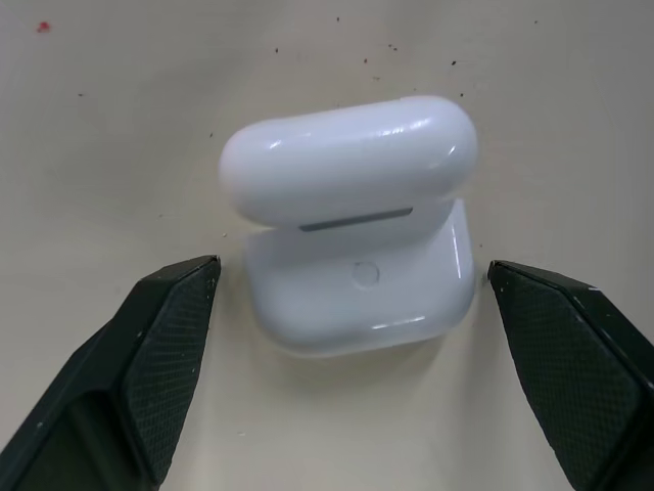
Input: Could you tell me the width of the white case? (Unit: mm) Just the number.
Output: 51
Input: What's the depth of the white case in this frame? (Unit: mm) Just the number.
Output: 85
